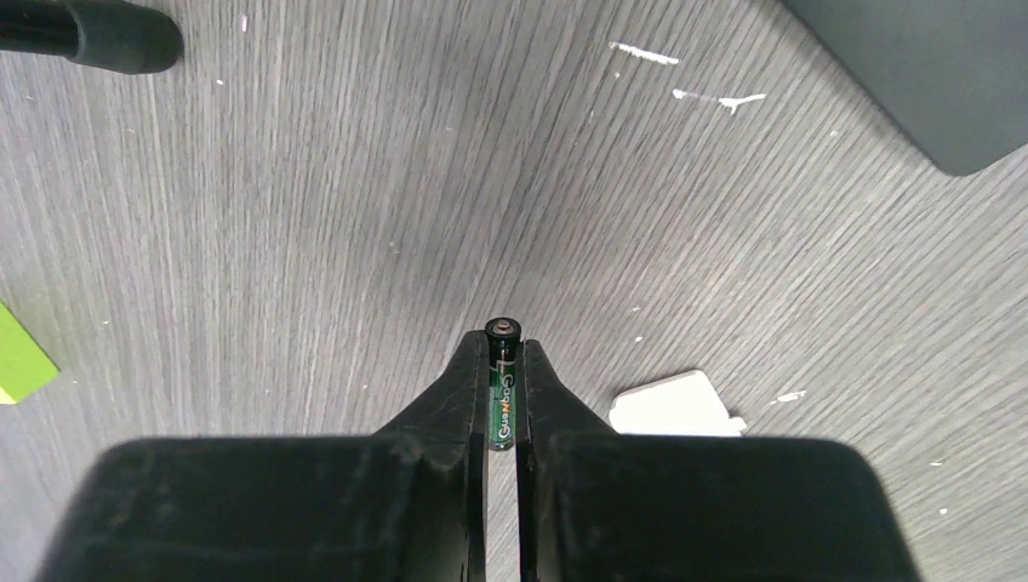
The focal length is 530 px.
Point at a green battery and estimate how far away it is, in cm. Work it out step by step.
Position in the image: (501, 327)
Edge pixels: (503, 318), (503, 450)
Size in pixels = 450 - 318 = 132 px
True size ≈ 3.4 cm
Depth = focal length * true size / size in pixels = 530 * 3.4 / 132 = 13.7 cm
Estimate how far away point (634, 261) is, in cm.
15.5
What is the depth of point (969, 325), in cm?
13.9
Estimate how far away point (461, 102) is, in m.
0.143
